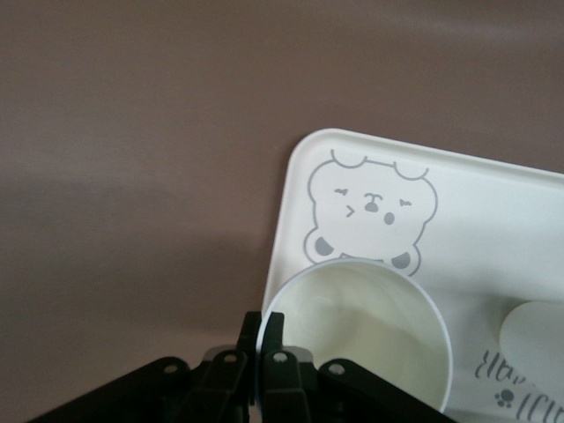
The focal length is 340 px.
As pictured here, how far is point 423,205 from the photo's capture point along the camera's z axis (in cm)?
26.7

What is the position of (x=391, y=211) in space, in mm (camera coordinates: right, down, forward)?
(83, -3, 266)

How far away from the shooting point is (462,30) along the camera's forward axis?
26.7 centimetres

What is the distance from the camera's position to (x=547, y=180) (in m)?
0.268

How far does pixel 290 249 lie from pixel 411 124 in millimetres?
137

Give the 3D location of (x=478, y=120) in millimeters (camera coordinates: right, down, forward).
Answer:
(154, -76, 269)

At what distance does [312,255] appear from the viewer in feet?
0.864

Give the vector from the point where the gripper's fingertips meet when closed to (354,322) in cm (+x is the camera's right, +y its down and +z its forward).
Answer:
(5.3, 0.3, 4.3)

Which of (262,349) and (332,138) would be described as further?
(332,138)

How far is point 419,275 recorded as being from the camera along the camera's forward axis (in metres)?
0.269

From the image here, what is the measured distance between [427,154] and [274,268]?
147 mm

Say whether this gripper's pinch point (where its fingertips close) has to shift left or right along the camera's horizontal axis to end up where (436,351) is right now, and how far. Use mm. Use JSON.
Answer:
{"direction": "right", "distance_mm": 75}

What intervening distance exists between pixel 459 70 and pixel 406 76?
43 mm

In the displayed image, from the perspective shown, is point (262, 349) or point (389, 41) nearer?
point (262, 349)

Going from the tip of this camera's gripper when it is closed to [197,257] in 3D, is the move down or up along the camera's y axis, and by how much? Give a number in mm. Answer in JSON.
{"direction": "up", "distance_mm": 30}

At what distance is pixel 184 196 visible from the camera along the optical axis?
26.1 centimetres

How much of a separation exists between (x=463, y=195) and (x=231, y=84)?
0.658ft

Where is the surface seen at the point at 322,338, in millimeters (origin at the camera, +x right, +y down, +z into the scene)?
(24, 79, 218)

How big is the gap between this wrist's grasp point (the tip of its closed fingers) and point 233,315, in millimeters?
106

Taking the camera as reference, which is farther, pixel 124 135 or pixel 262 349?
pixel 124 135

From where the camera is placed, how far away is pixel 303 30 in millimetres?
261

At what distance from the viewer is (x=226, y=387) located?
99 mm

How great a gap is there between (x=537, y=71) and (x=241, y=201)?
0.841 ft

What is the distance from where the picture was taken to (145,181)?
0.850ft

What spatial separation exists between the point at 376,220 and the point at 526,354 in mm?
134
